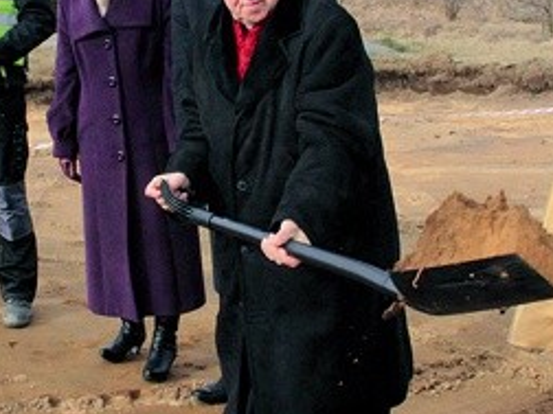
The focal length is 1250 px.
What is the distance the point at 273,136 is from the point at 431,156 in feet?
23.8

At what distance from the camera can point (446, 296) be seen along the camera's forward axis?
127 inches

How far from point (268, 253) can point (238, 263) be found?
469mm

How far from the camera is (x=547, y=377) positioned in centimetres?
554

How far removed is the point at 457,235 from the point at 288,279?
1.63ft

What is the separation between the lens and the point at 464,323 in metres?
6.27

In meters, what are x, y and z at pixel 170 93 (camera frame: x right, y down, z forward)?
(-0.45, -0.48, 5.27)

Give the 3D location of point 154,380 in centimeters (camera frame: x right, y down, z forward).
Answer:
(-52, 74, 534)

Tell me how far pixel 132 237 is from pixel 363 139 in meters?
2.00

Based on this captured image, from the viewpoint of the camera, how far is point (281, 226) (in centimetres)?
342

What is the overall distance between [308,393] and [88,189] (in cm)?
205

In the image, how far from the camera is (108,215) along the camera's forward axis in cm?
535

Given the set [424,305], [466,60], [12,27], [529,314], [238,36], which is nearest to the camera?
[424,305]

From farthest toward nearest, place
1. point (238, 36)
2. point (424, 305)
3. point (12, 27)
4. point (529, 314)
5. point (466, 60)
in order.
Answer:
1. point (466, 60)
2. point (12, 27)
3. point (529, 314)
4. point (238, 36)
5. point (424, 305)

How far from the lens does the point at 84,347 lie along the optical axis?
577 centimetres

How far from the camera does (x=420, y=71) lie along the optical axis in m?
15.4

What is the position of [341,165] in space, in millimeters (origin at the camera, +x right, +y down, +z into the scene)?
(178, -117, 3528)

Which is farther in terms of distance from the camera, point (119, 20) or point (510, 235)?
point (119, 20)

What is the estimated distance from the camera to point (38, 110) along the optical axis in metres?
13.7

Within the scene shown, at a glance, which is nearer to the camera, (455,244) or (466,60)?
(455,244)

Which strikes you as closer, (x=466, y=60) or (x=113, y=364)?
(x=113, y=364)

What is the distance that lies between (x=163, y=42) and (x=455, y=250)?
218 centimetres

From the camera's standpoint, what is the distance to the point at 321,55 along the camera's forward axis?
11.6ft
